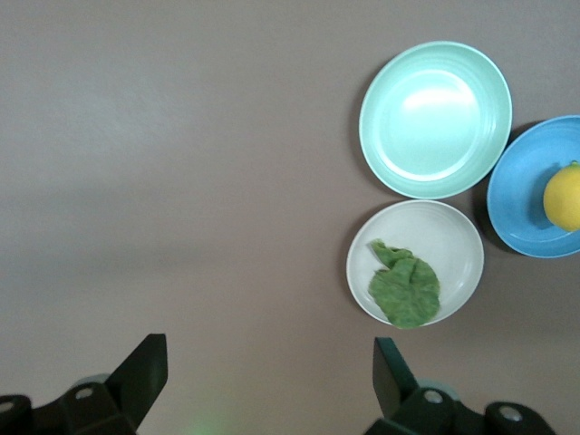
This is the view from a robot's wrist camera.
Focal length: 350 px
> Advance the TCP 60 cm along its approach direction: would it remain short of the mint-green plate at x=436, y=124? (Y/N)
N.
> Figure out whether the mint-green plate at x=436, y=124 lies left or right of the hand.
Right.
